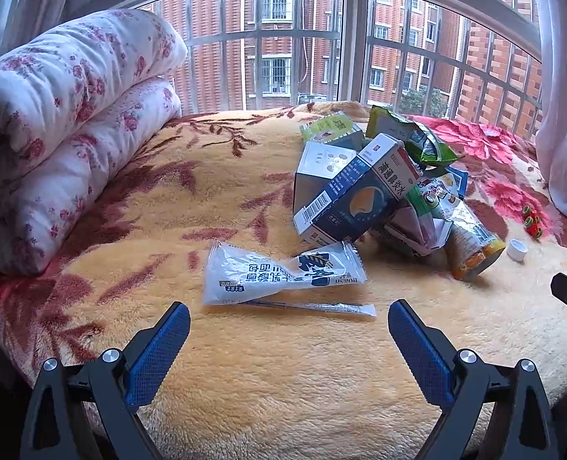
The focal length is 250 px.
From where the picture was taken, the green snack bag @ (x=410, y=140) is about 28.4 cm away.
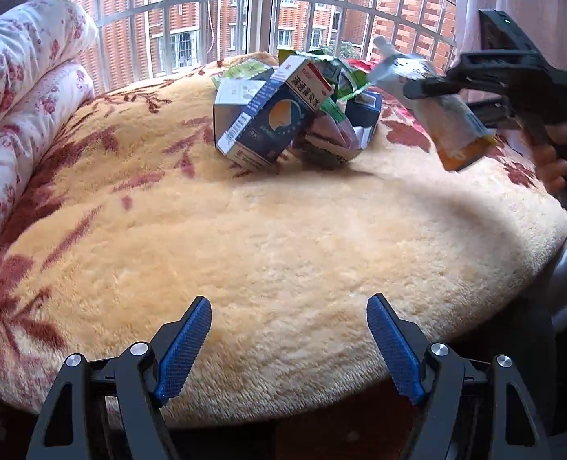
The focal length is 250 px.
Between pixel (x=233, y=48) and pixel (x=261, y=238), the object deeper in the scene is pixel (x=233, y=48).
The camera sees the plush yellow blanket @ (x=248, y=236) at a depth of 16.8 cm.
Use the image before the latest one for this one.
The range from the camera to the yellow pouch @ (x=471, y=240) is 19.1 cm.
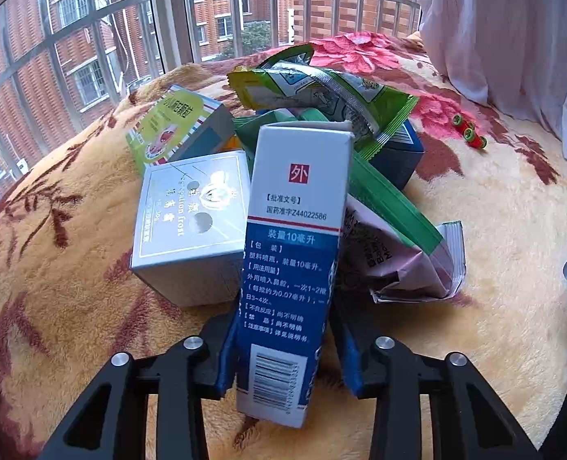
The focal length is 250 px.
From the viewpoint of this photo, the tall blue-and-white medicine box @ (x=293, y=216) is 7.3 cm away.
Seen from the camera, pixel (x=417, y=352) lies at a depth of 11.4 cm.
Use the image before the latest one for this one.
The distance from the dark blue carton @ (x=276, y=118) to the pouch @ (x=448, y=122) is 15.6 cm.
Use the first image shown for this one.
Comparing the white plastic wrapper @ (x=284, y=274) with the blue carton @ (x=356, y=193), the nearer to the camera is the white plastic wrapper.
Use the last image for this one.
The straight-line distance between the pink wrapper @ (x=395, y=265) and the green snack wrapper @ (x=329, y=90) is 12.3 cm.
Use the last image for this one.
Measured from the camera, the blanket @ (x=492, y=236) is 17.0 cm away.
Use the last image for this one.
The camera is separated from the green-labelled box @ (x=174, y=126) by 18.9 cm.
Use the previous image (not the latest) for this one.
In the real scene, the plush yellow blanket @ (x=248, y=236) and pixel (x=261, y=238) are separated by 0.9 cm, point to point.
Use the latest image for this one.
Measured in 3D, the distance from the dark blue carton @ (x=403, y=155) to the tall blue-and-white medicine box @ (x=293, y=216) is 15.7 cm.
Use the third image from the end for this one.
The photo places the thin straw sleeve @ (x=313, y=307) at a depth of 17.2 cm.
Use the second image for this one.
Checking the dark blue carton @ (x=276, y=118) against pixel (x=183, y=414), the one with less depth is pixel (x=183, y=414).
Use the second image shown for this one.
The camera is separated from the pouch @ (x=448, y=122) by 17.3 cm.
